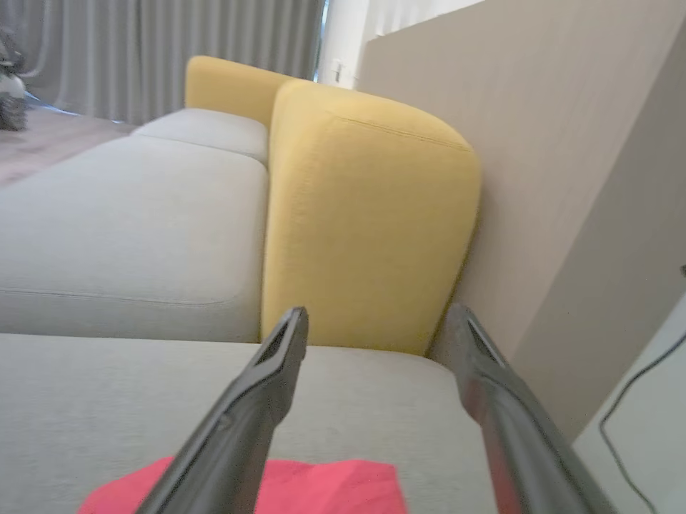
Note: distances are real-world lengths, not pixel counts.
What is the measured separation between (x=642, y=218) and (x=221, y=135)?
162.8cm

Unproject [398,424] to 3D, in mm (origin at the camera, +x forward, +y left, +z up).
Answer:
(400, -63, -191)

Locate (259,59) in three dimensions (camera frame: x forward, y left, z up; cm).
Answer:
(313.8, 73.3, 173.7)

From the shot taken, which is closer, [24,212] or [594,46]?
[594,46]

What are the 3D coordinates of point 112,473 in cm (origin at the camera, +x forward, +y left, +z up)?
(28.5, 18.0, -17.0)

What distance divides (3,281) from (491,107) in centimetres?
79.6

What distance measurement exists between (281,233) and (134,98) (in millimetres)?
3374

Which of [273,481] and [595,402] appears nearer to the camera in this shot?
[273,481]

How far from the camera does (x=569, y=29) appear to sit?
16.95 inches

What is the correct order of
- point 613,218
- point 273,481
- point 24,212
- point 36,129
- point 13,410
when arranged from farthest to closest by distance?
1. point 36,129
2. point 24,212
3. point 613,218
4. point 13,410
5. point 273,481

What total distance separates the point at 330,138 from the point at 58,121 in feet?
10.470

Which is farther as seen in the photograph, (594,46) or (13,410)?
(594,46)

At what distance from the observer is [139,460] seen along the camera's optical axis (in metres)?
0.298

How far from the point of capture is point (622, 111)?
0.353m

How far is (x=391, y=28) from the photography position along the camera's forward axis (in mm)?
1476

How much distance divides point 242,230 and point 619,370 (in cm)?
75.2

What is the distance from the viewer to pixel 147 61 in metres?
3.012

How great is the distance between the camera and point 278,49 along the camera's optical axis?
312.6cm

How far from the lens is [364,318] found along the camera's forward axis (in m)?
0.572

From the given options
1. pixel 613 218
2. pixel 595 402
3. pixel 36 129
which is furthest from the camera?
pixel 36 129

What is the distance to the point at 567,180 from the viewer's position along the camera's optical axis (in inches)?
16.24

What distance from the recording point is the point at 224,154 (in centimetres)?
132.7

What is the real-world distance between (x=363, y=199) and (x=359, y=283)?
132 millimetres
